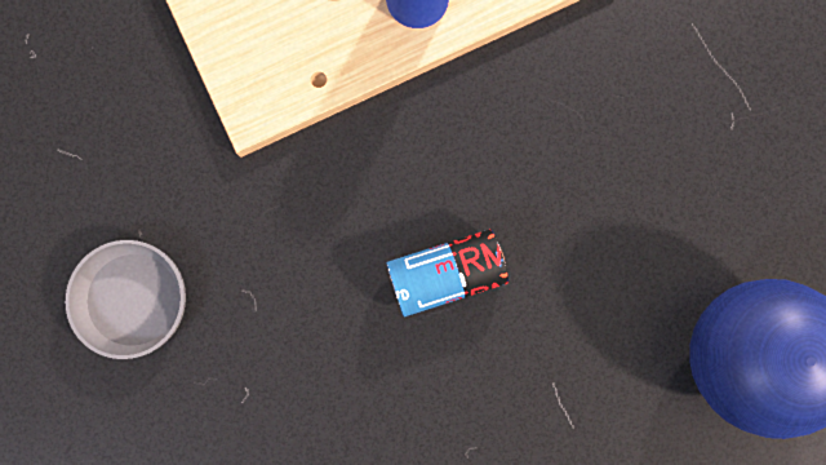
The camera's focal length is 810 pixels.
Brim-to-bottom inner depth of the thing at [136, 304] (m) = 0.011 m
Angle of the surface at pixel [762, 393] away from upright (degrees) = 53°
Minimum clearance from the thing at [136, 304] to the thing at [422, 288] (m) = 0.093 m
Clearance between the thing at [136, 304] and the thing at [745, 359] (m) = 0.225 m
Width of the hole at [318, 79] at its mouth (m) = 0.008 m
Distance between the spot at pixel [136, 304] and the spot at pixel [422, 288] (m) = 0.135 m
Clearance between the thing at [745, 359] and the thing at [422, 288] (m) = 0.083 m
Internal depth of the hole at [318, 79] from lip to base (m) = 0.005 m
